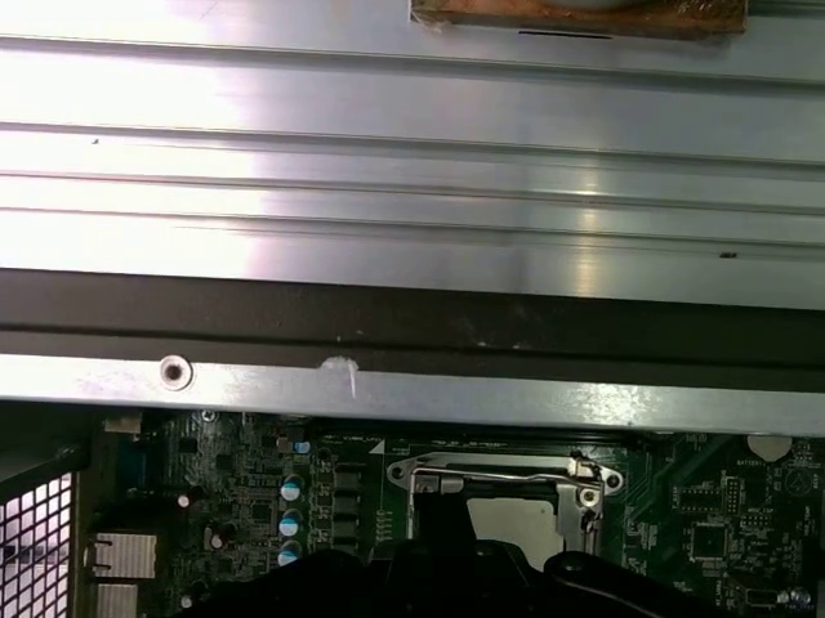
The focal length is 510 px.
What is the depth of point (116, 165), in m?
0.240
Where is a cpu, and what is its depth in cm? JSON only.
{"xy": [526, 518], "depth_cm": 21.4}
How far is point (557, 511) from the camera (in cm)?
21.6
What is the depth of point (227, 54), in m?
0.240
